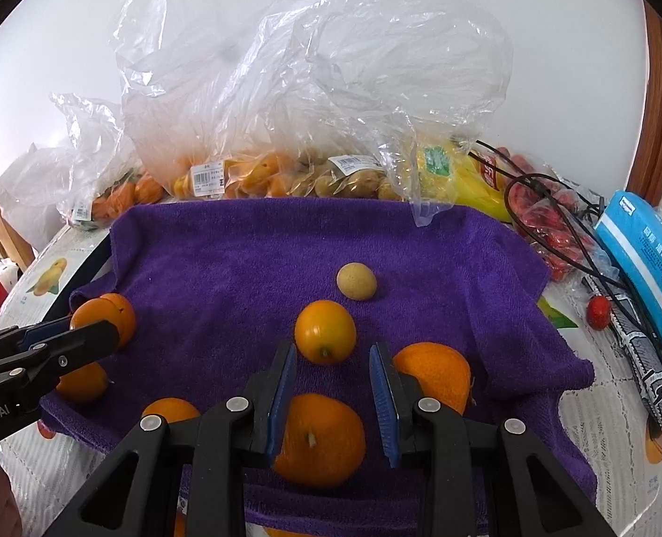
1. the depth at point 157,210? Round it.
24 cm
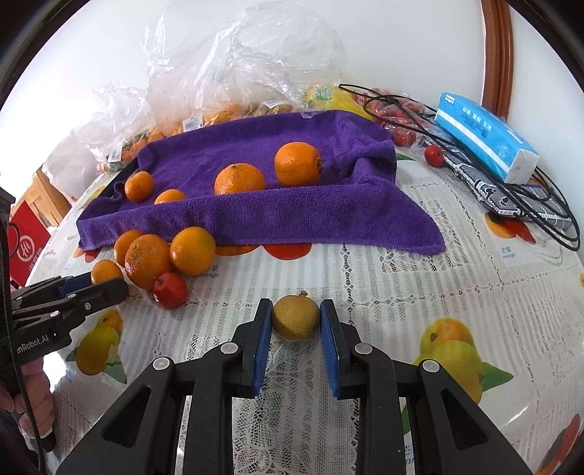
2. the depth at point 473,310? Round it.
11 cm
